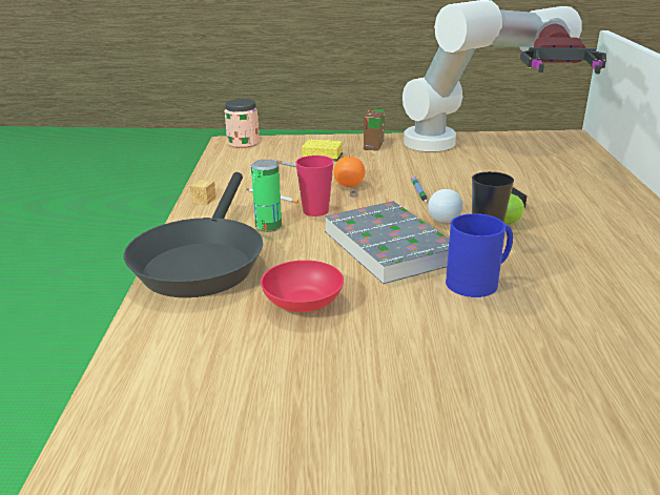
Of the bowl @ (302, 285) and the block @ (203, 191), the more distant from the viewpoint is the block.
Of pixel (380, 241) and pixel (69, 407), the more distant from the viewpoint is pixel (380, 241).
Of pixel (233, 286) and the cup @ (314, 183), the more distant from the viewpoint is the cup @ (314, 183).
Of pixel (64, 338) and pixel (514, 240), the more distant from the viewpoint is pixel (64, 338).
In camera coordinates, pixel (267, 223) has a depth of 1.25 m.
The image puts pixel (167, 244) at a depth of 1.19 m.
The direct distance between the bowl @ (302, 285) and the block @ (203, 191) works out to 0.42 m.
